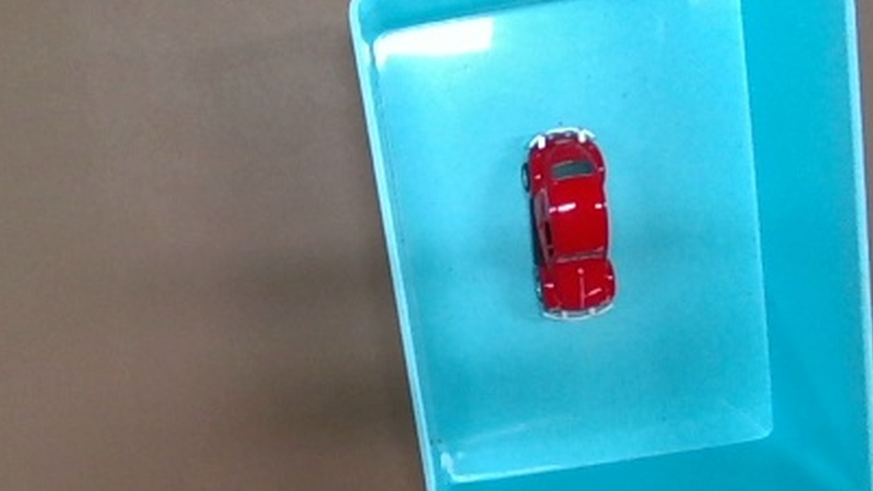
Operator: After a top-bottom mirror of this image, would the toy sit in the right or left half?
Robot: right
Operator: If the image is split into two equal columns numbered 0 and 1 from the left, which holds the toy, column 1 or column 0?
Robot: column 1
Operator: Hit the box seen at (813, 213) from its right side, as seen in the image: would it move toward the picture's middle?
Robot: yes
